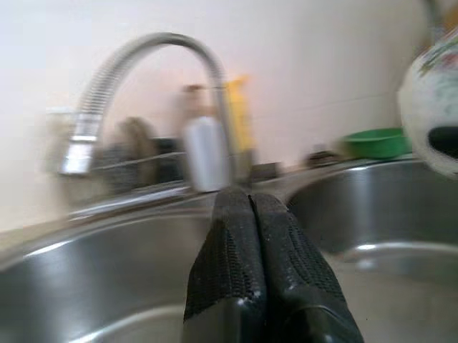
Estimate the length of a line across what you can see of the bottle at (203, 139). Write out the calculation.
Physical size: about 18.2 cm
Edges: (193, 86), (214, 190)
Apparent size = sqrt((214 - 193)^2 + (190 - 86)^2) = 106 px
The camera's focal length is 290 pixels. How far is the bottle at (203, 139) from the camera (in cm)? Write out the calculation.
Depth = focal length * physical size / apparent size = 290 * 18.2 / 106 = 49.8 cm
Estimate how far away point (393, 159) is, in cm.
54.3
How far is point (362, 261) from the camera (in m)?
0.511
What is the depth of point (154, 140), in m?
0.485
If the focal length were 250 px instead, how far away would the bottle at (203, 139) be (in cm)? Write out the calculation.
Depth = focal length * physical size / apparent size = 250 * 18.2 / 106 = 42.9 cm
